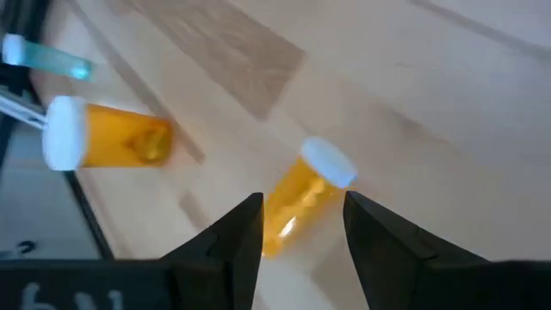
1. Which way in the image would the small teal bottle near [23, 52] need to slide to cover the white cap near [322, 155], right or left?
right
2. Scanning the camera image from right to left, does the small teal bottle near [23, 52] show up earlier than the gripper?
no
